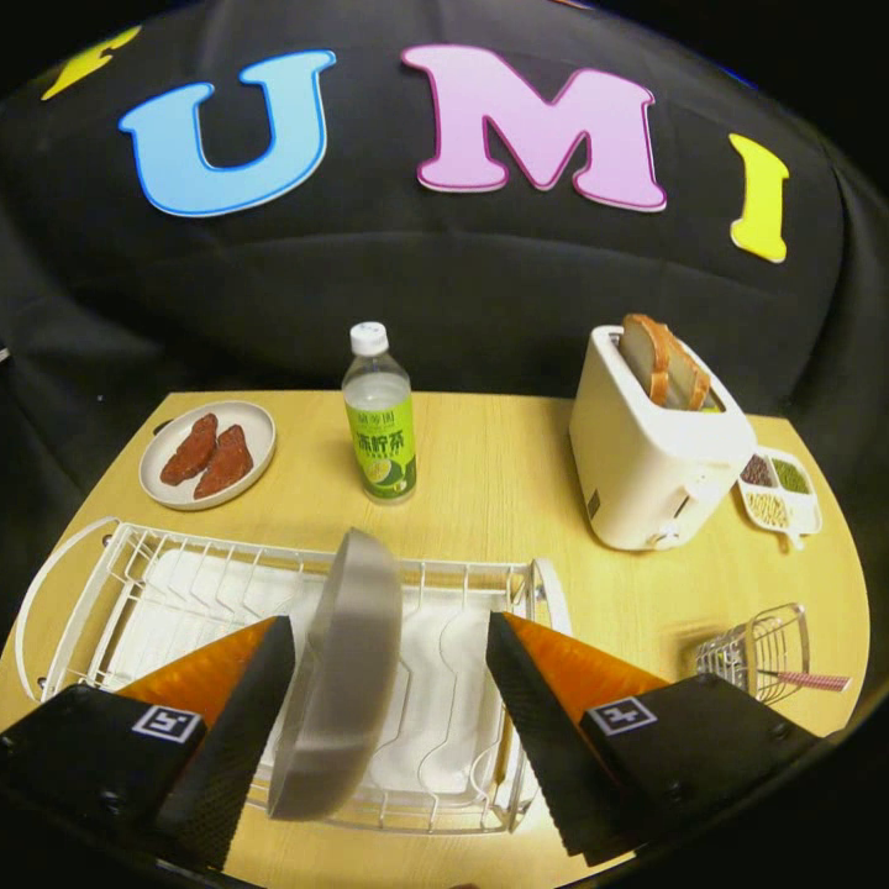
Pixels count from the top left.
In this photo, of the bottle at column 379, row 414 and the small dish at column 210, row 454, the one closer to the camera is the bottle.
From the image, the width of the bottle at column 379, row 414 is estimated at 5.6 cm.
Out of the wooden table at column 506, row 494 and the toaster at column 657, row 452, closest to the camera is the toaster.
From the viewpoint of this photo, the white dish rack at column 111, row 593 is 35.0 cm away.
